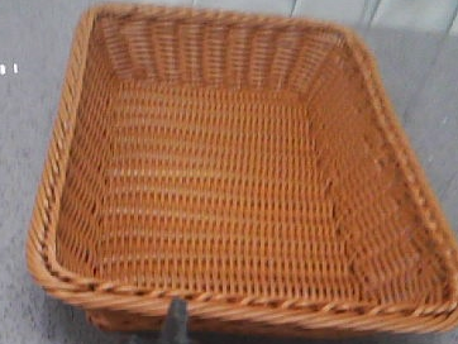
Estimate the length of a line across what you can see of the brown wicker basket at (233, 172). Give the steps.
Real size ~ 24.1 cm
Opposite edges: (45, 165), (422, 175)
Size in the image = sqrt((422 - 45)**2 + (175 - 165)**2) = 377 px
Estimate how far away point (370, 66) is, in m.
0.502
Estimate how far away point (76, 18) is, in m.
0.659
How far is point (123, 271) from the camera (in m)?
0.392
